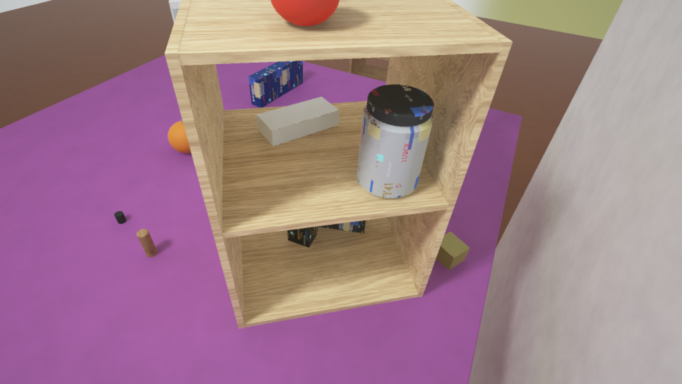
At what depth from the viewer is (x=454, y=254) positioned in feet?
2.110

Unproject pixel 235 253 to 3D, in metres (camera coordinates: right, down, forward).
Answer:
(-0.156, 0.090, 0.548)

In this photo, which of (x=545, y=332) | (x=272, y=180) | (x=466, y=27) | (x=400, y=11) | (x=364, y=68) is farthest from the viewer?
(x=364, y=68)

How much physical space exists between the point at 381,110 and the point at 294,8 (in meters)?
0.139

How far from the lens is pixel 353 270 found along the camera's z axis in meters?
0.641

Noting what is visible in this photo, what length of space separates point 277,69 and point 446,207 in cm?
74.1

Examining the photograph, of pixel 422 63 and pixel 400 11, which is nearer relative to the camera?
pixel 400 11

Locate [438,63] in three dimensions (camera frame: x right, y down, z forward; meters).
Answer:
(0.121, -0.159, 0.462)

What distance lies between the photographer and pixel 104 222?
707 millimetres

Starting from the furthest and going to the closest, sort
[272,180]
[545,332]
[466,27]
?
[545,332] > [272,180] > [466,27]

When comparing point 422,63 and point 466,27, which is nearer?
point 466,27

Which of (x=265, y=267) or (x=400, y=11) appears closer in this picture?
(x=400, y=11)

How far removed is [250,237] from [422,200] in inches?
13.75

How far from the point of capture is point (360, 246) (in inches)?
26.84

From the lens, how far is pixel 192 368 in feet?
1.695

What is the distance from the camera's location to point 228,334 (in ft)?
1.823

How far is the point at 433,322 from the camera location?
58.6cm

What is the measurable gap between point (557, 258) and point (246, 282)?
0.552 meters

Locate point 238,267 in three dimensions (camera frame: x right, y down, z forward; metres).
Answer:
(-0.157, 0.115, 0.571)

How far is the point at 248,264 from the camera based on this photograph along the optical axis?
25.21 inches

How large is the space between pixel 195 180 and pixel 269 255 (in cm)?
28.0

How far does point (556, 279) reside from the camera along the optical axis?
2.098ft

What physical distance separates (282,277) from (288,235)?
3.22 inches
